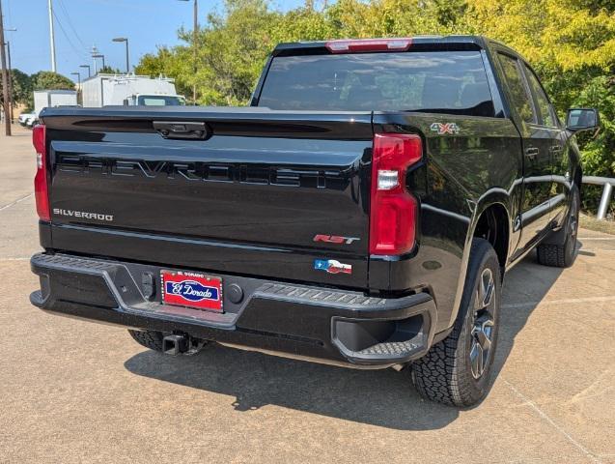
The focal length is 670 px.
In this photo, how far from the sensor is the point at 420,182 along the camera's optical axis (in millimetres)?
2850

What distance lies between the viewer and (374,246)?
9.16 ft

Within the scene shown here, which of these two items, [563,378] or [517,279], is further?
[517,279]

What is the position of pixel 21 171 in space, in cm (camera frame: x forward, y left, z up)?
(1689, 725, 153)

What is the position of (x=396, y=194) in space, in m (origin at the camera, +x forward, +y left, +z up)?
(2.76, -0.37, 0.15)

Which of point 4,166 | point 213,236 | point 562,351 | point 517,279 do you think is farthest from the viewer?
point 4,166

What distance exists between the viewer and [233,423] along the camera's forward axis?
3.50 meters

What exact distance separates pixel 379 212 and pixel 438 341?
84 cm

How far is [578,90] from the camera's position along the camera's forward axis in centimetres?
1220

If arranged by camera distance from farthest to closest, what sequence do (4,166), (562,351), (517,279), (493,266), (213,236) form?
(4,166) > (517,279) > (562,351) > (493,266) > (213,236)

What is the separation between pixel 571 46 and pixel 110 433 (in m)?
10.1

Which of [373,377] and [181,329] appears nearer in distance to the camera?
[181,329]

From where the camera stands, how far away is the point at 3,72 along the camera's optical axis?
41969 millimetres

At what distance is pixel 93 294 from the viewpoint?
3.32m

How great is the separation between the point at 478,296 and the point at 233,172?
5.08ft

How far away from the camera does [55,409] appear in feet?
11.9

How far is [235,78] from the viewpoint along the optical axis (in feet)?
84.8

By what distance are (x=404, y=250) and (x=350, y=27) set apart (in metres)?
20.0

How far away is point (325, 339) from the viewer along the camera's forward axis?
285 centimetres

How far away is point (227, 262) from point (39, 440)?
1321 millimetres

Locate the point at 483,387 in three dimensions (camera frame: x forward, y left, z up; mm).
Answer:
(3748, -989, -872)

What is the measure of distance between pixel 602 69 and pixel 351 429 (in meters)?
10.0

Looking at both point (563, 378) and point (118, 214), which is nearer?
point (118, 214)
